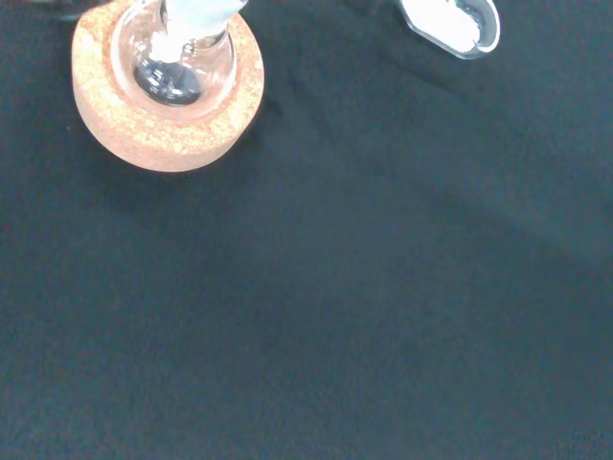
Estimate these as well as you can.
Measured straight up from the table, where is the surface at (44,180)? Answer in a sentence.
Measured up from the table, the surface at (44,180) is at 0.0 cm.
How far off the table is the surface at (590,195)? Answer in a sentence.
The surface at (590,195) is 0.0 cm above the table.
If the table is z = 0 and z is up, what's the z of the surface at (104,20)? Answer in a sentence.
Measured up from the table, the surface at (104,20) is at 2.9 cm.
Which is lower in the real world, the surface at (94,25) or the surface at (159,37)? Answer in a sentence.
Of the surface at (94,25) and the surface at (159,37), the surface at (94,25) is lower.
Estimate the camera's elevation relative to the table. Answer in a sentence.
The lens's height over the table is 26.1 cm.
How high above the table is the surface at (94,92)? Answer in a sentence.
Measured up from the table, the surface at (94,92) is at 2.8 cm.
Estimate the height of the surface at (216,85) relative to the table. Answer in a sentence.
Measured up from the table, the surface at (216,85) is at 3.2 cm.
